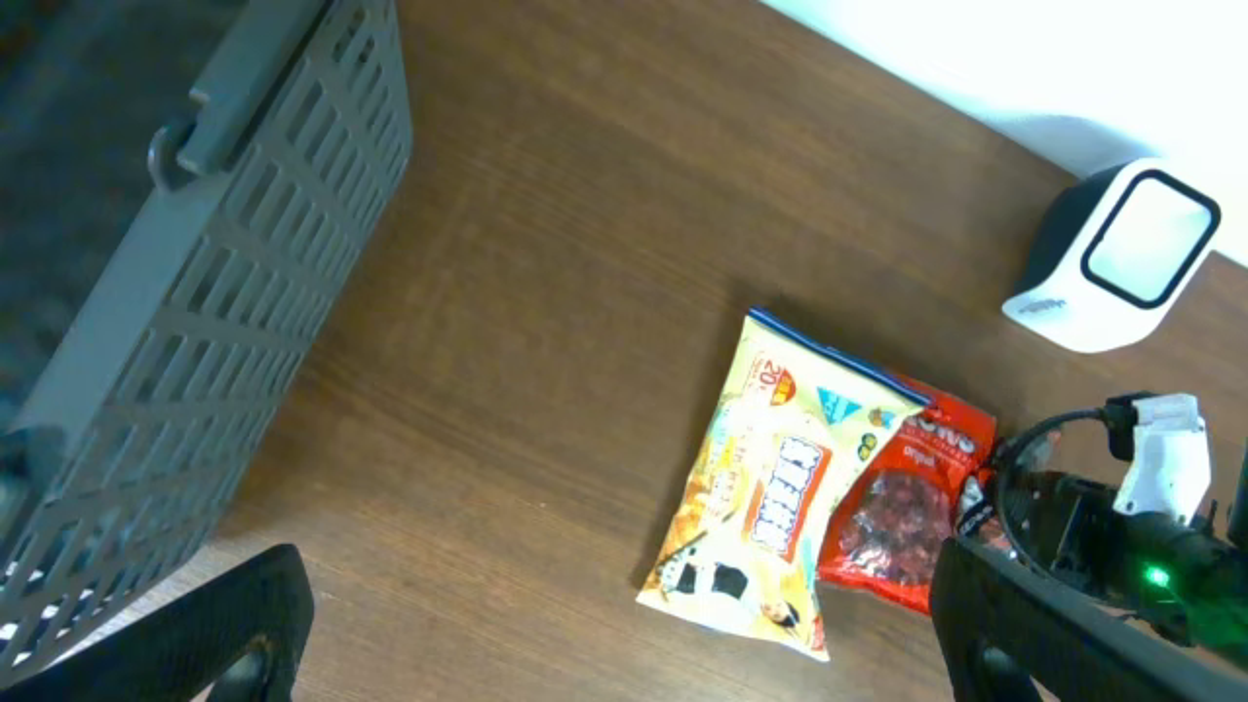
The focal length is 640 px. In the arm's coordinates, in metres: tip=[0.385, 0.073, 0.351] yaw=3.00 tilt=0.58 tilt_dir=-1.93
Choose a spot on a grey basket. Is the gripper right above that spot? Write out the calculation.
Grey basket: pixel (158, 389)
Where the gripper would land: (552, 455)
Offset right in the image ~ -0.156 m
Offset up in the image ~ 0.033 m
Image right, in the arm's axes = (cos(yaw), sin(yaw)) = (cos(3.00), sin(3.00)) = (-0.990, 0.141)
Image up, in the arm's axes = (-sin(yaw), cos(yaw)) = (-0.141, -0.990)
Move = offset right * image right + offset up * image up = -0.156 * (-0.990, 0.141) + 0.033 * (-0.141, -0.990) = (0.150, -0.055) m
Target = tip + move = (0.385, 0.073) + (0.150, -0.055) = (0.535, 0.018) m
Length of the move = sqrt(0.150**2 + (-0.055)**2) = 0.160 m
Lined up (within 0.02 m)? 0.160 >= 0.02, so no
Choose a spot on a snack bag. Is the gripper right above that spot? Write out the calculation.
Snack bag: pixel (812, 410)
Where the gripper would land: (552, 455)
Offset right in the image ~ 0.173 m
Offset up in the image ~ 0.034 m
Image right, in the arm's axes = (cos(yaw), sin(yaw)) = (cos(3.00), sin(3.00)) = (-0.990, 0.141)
Image up, in the arm's axes = (-sin(yaw), cos(yaw)) = (-0.141, -0.990)
Move = offset right * image right + offset up * image up = 0.173 * (-0.990, 0.141) + 0.034 * (-0.141, -0.990) = (-0.176, -0.009) m
Target = tip + move = (0.385, 0.073) + (-0.176, -0.009) = (0.209, 0.064) m
Length of the move = sqrt((-0.176)**2 + (-0.009)**2) = 0.176 m
Lined up (within 0.02 m)? 0.176 >= 0.02, so no
